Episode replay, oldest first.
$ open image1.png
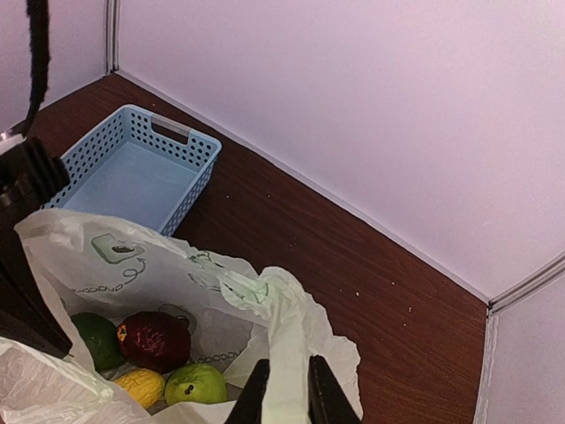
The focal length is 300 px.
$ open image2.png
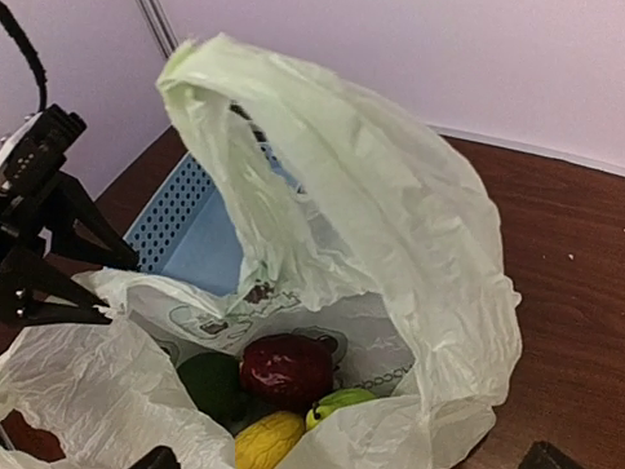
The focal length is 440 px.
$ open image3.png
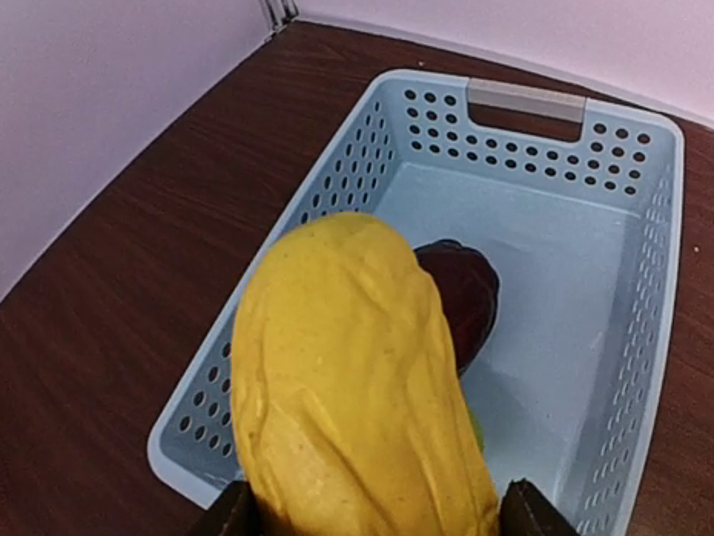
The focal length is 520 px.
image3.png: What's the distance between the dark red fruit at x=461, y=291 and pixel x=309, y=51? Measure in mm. About 384 mm.
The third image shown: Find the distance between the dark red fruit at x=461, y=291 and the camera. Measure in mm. About 262 mm.
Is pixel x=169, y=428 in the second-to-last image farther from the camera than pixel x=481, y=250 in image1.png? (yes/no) No.
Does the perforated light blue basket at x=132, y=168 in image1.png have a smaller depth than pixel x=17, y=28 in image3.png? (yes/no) No.
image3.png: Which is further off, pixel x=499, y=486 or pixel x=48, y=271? Pixel x=48, y=271.
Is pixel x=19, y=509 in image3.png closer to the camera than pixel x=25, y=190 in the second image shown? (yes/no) No.
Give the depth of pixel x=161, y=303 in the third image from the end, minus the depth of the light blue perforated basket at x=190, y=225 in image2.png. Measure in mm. -288 mm.
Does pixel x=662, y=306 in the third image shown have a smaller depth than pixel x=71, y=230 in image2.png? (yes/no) Yes.
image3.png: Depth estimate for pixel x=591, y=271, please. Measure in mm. About 321 mm.
